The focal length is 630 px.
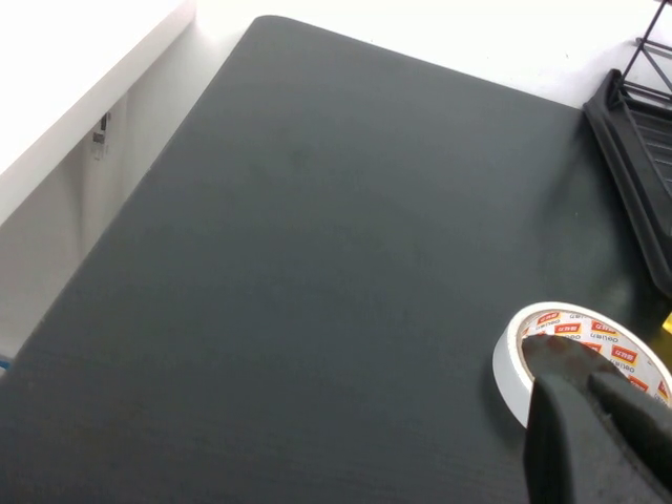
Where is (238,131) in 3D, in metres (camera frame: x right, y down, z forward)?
(-0.067, -0.093, 0.456)

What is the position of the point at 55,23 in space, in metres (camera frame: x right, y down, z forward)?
(-0.246, -0.211, 0.569)

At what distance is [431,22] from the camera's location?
0.64 metres

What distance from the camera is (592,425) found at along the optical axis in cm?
9.1

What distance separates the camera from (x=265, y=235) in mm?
375

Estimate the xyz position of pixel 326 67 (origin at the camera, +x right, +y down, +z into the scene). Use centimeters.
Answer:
(-0.5, -17.5, 57.6)

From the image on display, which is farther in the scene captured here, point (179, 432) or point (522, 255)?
point (522, 255)

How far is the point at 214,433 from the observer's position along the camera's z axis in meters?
0.27

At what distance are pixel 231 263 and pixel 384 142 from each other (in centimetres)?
20.1

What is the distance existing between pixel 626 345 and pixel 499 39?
15.40 inches

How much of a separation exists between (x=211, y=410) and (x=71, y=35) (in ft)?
1.39

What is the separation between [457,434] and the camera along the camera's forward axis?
29.8 cm

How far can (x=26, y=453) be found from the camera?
0.794 ft

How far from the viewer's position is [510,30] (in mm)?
634

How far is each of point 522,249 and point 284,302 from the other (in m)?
0.18

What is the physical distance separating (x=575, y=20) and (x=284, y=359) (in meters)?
0.50

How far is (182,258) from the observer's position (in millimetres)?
342

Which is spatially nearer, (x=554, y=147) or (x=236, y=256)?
(x=236, y=256)

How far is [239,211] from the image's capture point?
38.7 centimetres

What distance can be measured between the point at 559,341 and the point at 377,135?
0.725 ft

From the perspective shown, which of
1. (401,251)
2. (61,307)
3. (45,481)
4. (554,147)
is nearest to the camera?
(45,481)

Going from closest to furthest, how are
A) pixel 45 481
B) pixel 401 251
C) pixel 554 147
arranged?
1. pixel 45 481
2. pixel 401 251
3. pixel 554 147

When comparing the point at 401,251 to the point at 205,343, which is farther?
the point at 401,251
